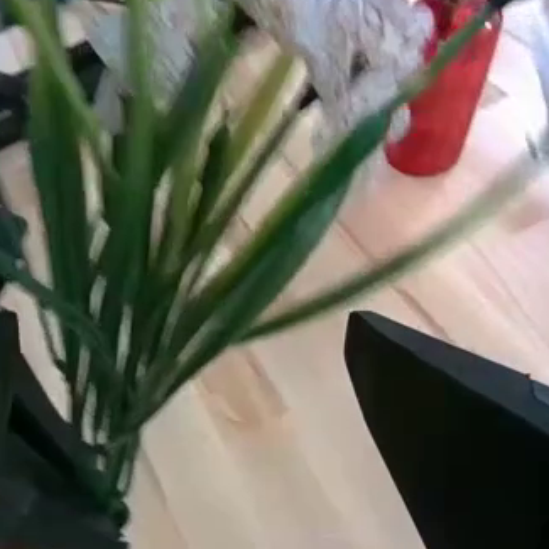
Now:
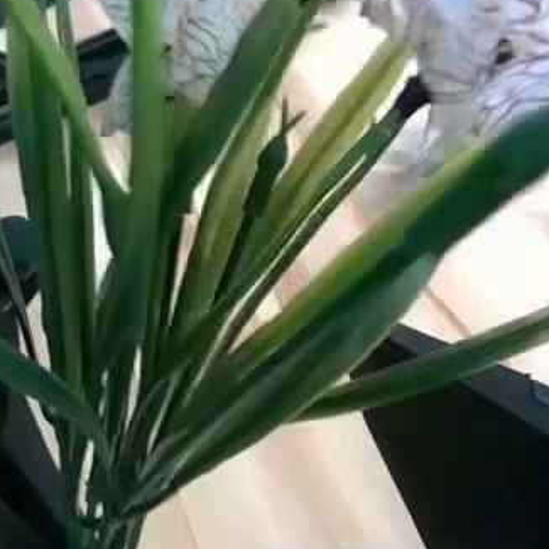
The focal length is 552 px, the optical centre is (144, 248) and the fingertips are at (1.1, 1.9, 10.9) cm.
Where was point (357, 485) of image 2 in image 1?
[337, 479]
